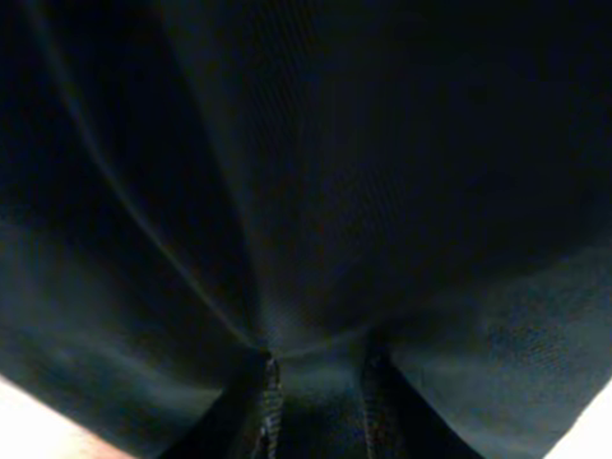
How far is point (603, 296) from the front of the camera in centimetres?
9.4

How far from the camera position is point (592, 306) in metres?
0.096

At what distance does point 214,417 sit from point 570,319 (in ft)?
0.282

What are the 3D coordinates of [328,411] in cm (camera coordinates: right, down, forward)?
(0.6, 5.1, 11.7)

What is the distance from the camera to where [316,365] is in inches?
4.43

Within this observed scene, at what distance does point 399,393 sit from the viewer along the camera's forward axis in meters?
0.072

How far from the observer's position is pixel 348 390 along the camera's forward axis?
114mm

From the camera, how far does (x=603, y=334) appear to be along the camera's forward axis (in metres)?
0.100

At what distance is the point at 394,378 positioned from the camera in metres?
0.079

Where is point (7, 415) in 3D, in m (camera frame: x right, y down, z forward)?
(-0.150, 0.093, 0.212)

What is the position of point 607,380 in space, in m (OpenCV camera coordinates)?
(0.081, 0.041, 0.107)

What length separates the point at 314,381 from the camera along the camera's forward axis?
0.374ft

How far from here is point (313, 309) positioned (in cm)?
10.7
